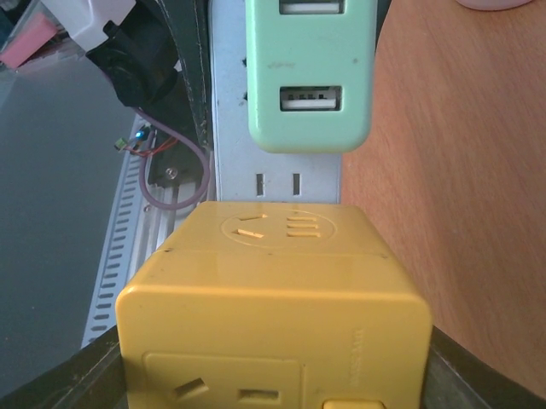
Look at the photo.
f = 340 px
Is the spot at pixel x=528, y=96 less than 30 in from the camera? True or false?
true
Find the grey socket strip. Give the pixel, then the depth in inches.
x=230, y=170, 4.5 in
